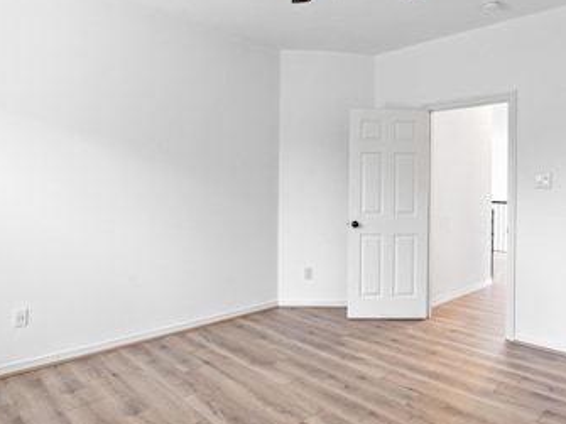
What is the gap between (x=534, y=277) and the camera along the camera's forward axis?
3.14 m

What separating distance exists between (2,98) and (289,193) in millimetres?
2468

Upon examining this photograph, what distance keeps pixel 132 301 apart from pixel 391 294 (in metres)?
2.32

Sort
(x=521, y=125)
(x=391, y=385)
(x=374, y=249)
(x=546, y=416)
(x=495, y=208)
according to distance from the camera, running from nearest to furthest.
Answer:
1. (x=546, y=416)
2. (x=391, y=385)
3. (x=521, y=125)
4. (x=374, y=249)
5. (x=495, y=208)

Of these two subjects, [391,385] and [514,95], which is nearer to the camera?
[391,385]

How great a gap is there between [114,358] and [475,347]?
9.04 feet

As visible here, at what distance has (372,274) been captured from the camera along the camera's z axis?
159 inches

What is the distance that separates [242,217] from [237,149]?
659 mm

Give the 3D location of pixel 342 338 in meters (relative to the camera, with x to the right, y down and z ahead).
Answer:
(0.52, 1.06, 3.45)

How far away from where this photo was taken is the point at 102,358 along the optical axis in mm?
3231

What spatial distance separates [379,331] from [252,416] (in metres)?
1.64

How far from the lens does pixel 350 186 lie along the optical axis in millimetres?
4090

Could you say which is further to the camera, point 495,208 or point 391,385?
point 495,208

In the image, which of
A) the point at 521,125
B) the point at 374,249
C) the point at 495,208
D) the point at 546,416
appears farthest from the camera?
the point at 495,208

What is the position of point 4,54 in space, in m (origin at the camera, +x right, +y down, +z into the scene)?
(-1.78, -1.03, 2.91)

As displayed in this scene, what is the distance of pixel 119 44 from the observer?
3.34m

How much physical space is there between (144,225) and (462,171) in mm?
3535

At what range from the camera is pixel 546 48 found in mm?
3012

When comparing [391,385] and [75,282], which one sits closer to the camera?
[391,385]

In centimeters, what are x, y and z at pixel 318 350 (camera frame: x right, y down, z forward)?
(30, 107, 321)

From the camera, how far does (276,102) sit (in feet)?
14.2

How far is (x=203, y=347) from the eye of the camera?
339cm

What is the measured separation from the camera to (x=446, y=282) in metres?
4.52
